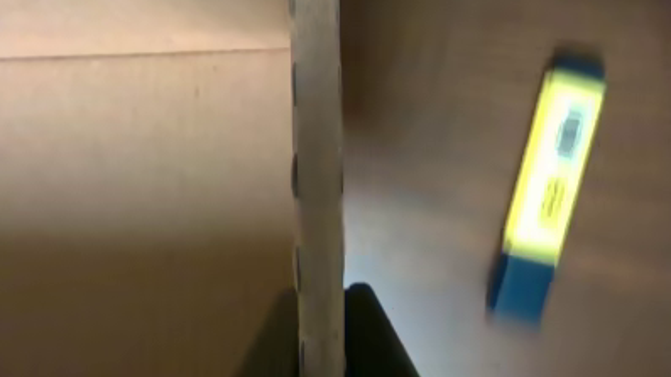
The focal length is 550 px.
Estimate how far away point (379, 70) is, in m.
0.248
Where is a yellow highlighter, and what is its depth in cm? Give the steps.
Location: (572, 87)
Edge pixels: (518, 180), (575, 195)
Size in the image = sqrt((575 - 518)^2 + (195 - 180)^2) = 59 px
Physical size: about 2.5 cm
Distance = focal length * physical size / size in the image = 550 * 2.5 / 59 = 23.3 cm
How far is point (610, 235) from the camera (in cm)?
24.9
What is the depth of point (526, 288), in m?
0.237
